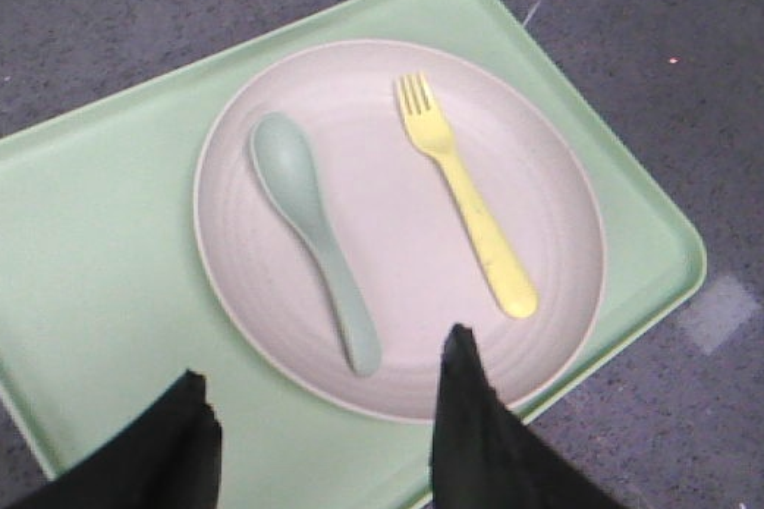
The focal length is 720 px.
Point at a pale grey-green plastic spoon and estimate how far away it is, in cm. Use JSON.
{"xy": [280, 151], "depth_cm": 38.6}
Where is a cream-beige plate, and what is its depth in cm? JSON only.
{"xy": [386, 194], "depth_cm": 41.2}
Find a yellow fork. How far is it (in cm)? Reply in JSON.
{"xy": [424, 121], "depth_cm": 43.0}
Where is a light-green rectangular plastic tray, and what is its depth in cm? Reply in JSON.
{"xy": [53, 239], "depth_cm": 35.7}
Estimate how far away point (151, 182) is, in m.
0.38
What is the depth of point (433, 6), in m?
0.47
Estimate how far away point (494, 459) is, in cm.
9.5
